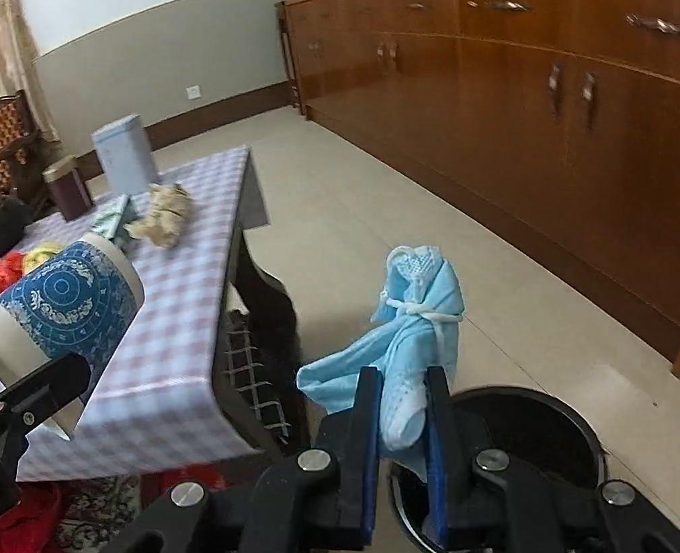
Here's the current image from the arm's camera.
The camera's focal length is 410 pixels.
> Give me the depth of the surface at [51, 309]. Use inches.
5.7 inches
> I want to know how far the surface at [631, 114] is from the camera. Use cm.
54.7 centimeters
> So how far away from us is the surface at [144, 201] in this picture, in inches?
23.3 inches
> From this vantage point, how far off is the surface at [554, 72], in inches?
26.5 inches
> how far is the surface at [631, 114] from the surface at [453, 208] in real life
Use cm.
74.2 centimeters
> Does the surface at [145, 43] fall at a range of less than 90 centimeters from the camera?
No
